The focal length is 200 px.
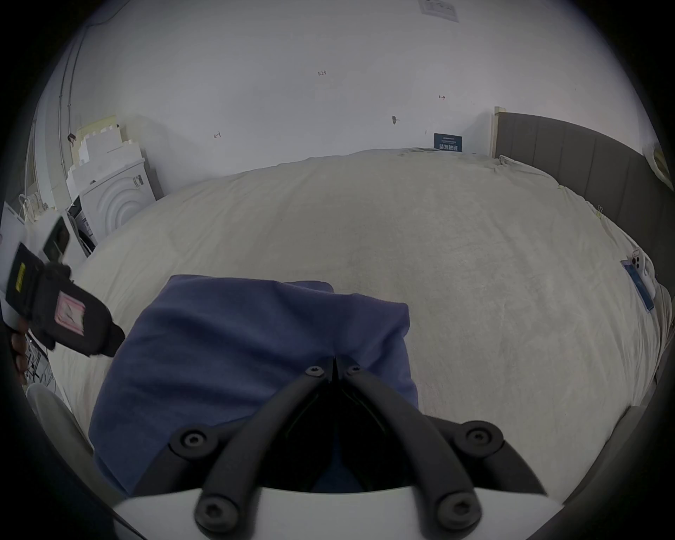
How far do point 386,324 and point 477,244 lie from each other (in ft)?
0.58

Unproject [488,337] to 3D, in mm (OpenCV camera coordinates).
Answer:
(121, 54, 125)

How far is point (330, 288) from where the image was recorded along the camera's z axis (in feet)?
0.58

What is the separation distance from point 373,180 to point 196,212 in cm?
45.1

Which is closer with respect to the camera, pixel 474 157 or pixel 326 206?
pixel 326 206

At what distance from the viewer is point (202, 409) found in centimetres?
9.7

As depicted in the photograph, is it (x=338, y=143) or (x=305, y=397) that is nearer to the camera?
(x=305, y=397)

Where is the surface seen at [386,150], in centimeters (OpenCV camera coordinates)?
(23.8, -59.2, 85.5)

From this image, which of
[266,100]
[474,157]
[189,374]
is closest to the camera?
[189,374]

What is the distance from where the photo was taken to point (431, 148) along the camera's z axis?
0.87 meters

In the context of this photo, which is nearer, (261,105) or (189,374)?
(189,374)

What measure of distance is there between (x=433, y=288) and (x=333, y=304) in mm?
98

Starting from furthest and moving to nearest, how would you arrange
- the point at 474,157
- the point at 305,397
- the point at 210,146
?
the point at 210,146
the point at 474,157
the point at 305,397

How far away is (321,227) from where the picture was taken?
0.27 m

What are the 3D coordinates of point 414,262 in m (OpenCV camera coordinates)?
(0.079, -0.008, 0.197)

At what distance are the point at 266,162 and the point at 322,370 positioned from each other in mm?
1169

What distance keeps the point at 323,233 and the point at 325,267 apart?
66mm

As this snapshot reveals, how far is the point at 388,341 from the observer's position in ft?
0.41

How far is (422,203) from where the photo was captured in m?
0.30

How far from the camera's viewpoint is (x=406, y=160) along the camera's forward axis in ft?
1.98

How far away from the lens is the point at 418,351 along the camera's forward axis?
0.422 ft

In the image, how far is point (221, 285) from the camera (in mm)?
144

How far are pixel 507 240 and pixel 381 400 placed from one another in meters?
0.28
